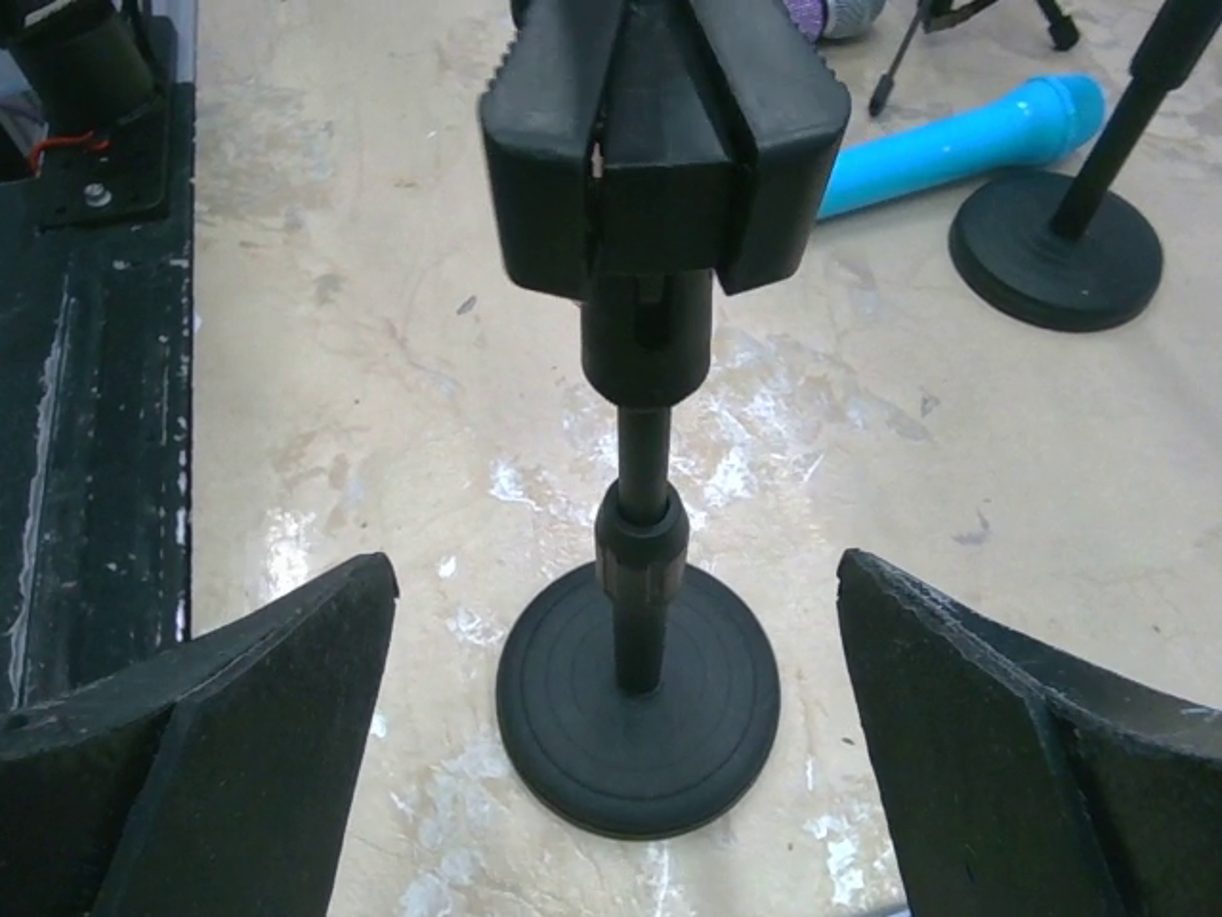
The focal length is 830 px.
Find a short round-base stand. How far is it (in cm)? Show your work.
Pixel: (1072, 285)
Edges: (955, 216), (1156, 289)
Span in the image = √((1156 − 955)² + (289 − 216)²) = 214 px
Physical span ≈ 10.7 cm
Depth = focal length × physical span / span in the image = 830 × 10.7 / 214 = 41.5 cm
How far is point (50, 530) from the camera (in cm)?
36.1
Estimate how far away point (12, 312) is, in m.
0.42
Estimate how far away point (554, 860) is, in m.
0.30
